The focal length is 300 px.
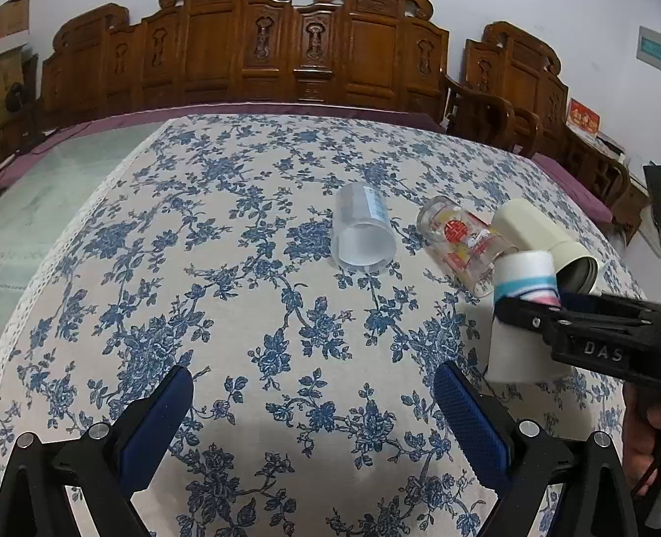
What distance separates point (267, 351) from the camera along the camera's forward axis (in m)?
0.21

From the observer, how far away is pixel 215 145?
0.47 metres

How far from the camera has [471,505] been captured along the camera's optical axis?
14.1cm

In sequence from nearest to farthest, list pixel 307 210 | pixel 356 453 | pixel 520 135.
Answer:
pixel 356 453, pixel 307 210, pixel 520 135

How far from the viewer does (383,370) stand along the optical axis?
0.21 meters

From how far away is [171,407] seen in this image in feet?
0.29

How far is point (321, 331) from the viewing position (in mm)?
234

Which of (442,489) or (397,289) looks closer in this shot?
(442,489)

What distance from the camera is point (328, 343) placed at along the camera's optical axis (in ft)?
0.74

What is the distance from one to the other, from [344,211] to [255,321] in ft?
0.41

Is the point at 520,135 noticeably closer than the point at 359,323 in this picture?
No

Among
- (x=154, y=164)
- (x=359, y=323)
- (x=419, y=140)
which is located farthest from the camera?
(x=419, y=140)

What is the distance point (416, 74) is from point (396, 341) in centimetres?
132.9

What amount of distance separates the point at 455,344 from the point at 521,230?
0.508 ft

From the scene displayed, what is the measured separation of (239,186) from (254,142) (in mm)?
165

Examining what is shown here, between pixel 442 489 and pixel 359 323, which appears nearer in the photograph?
pixel 442 489

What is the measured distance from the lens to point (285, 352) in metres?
0.22

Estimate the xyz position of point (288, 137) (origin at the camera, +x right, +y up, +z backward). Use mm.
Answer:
(-75, 244, -520)

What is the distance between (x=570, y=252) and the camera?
0.22m

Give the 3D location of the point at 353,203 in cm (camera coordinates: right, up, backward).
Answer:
(2.1, 6.0, -27.6)

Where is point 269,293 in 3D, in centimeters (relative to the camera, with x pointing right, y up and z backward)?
(-5.2, -2.2, -25.5)

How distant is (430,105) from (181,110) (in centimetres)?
108.3

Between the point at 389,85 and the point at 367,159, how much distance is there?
3.042 feet
